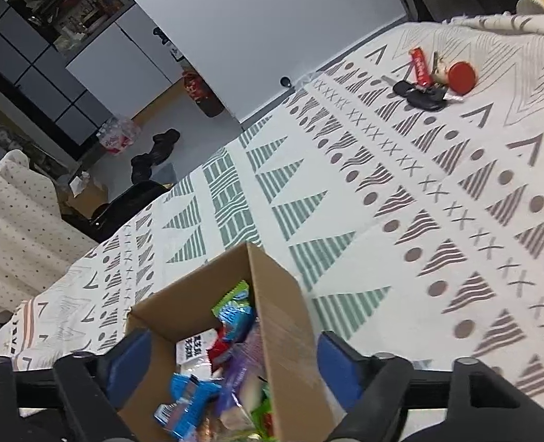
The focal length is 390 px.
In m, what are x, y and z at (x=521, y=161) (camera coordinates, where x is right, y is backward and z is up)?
(0.241, -0.314, 0.060)

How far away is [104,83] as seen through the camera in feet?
7.86

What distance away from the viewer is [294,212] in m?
0.46

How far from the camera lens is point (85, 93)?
110.99 inches

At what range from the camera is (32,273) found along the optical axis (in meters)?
0.87

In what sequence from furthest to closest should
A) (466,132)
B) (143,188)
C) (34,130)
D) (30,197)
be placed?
(34,130)
(143,188)
(30,197)
(466,132)

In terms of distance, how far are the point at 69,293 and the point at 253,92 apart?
1.15 metres

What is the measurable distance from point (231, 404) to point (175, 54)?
170.9 cm

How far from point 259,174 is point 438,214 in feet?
0.92

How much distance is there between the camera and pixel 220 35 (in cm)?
136.0

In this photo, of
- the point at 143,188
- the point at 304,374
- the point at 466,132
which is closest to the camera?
the point at 304,374

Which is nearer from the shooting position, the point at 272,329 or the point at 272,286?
the point at 272,329

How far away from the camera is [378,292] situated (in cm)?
32.8

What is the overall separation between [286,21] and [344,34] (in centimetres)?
25.4

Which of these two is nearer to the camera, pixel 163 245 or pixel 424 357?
pixel 424 357

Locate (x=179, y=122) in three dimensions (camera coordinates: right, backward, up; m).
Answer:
(-0.530, -2.183, 0.584)

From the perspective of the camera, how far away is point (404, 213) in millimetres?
366

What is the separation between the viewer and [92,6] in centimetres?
231.6

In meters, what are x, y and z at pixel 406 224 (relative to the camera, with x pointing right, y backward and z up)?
(0.129, -0.358, -0.002)

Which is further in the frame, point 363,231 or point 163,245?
point 163,245

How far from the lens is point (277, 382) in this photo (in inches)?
8.58

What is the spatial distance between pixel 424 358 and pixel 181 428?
0.672ft

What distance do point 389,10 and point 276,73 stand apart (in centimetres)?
57.1
